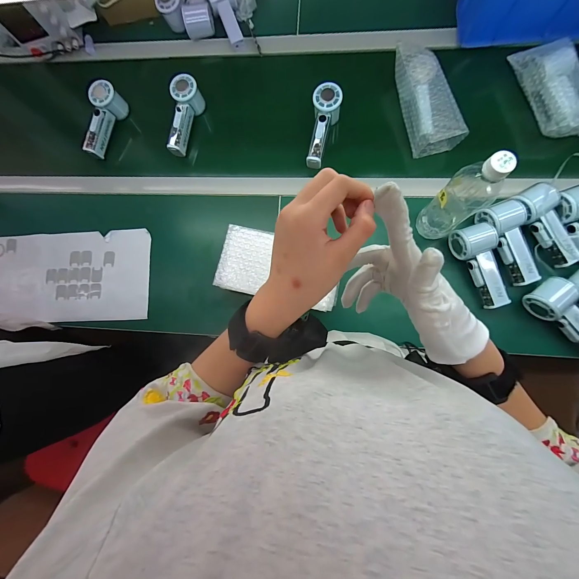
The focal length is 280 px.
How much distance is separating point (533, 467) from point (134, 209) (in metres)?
0.683

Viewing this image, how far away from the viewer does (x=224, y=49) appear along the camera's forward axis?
0.660 m

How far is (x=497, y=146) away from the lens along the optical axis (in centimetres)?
64.8

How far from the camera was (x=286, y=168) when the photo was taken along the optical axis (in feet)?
2.744

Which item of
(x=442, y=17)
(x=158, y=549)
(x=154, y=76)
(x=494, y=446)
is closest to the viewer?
(x=158, y=549)

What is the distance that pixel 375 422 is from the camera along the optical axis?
0.547 feet

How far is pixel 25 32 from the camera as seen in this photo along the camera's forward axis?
0.637 metres

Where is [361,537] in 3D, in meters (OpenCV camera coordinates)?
(0.031, 0.107, 0.123)

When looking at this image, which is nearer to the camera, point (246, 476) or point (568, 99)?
point (246, 476)

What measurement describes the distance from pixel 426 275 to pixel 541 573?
0.489 ft

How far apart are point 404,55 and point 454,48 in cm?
16.3

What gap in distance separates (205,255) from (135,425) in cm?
41.9

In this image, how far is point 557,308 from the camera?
0.470 m

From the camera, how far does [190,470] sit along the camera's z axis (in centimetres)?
14.8

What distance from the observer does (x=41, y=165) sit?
33.55 inches

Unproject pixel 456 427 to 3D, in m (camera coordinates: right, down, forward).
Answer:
(0.094, 0.077, 0.159)

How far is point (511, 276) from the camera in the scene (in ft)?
1.718

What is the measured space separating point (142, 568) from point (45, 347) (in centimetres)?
52.5

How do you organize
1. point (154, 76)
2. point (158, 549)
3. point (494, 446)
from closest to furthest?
point (158, 549), point (494, 446), point (154, 76)

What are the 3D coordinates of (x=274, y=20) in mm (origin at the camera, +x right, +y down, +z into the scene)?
(-35, -618, 652)

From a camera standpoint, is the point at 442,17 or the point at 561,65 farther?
the point at 442,17

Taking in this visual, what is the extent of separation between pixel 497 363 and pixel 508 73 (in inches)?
26.20

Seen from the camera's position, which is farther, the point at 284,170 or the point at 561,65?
the point at 284,170
